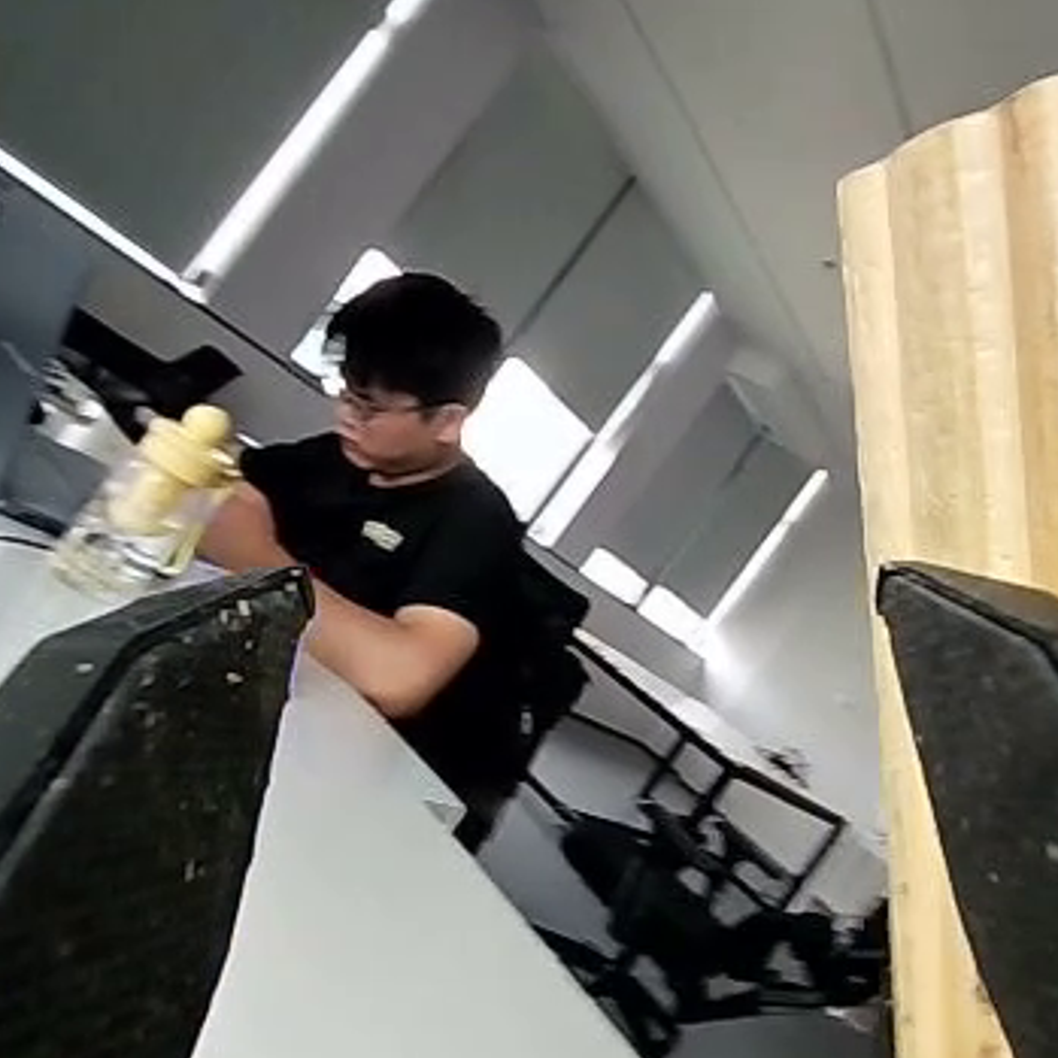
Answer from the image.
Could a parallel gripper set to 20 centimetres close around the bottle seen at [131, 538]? yes
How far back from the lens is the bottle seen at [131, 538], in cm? 77.9 centimetres
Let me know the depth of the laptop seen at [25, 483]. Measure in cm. 88.0 centimetres
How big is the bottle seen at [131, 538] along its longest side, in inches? 7.2 inches
